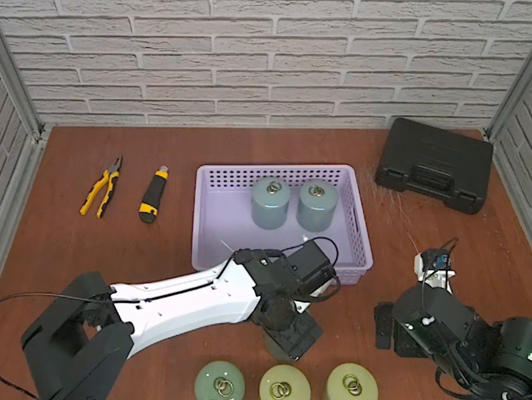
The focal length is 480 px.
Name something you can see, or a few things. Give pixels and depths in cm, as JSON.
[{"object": "black plastic tool case", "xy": [455, 167], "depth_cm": 108.6}]
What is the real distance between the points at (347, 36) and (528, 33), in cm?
39.1
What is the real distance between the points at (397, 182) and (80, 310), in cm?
79.8
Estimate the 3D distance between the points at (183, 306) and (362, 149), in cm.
80.1
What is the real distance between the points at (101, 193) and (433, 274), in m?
0.73
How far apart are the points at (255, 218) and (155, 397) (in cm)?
40.4
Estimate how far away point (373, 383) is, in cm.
76.7
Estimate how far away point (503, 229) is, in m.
1.05
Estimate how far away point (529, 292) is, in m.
0.96
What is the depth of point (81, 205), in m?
1.06
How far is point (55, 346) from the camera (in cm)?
48.1
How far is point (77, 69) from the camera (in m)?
1.13
